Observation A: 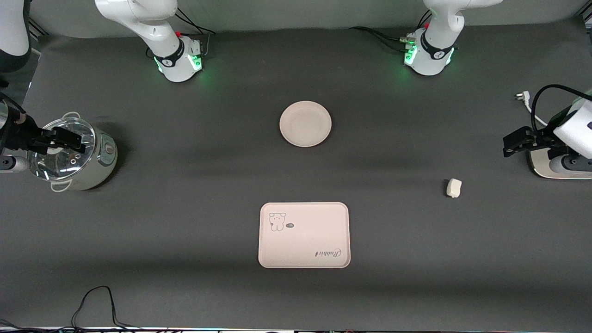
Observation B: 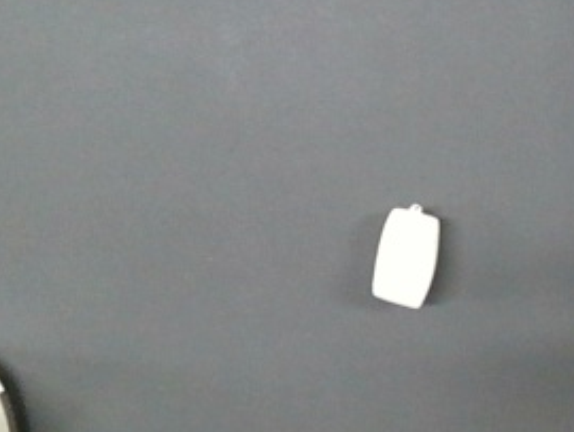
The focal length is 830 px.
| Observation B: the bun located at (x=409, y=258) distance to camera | 553 millimeters |
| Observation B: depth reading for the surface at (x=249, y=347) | 597 millimeters |
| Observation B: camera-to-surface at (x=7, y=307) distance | 628 millimeters |
